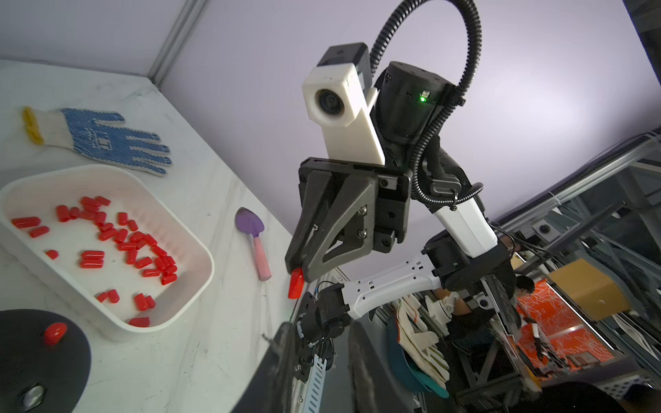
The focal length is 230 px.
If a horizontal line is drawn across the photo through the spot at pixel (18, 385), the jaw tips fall above it.
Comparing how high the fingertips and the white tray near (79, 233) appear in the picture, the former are lower.
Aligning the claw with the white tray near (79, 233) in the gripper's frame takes 0.365 metres to the left and 0.104 metres down.
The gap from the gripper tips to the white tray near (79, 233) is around 0.443 metres.
